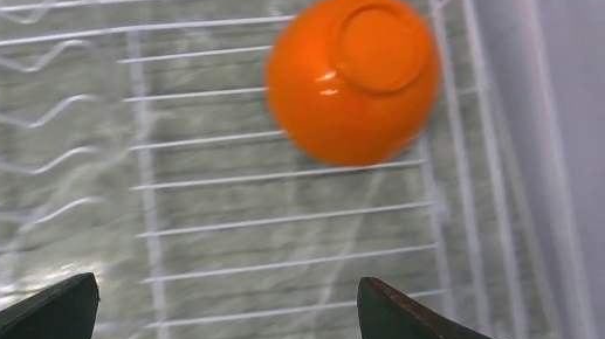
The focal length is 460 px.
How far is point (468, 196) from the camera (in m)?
0.337
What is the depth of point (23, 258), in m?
0.319
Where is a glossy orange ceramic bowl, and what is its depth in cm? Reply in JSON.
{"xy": [352, 71], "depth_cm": 26.1}
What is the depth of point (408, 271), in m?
0.330
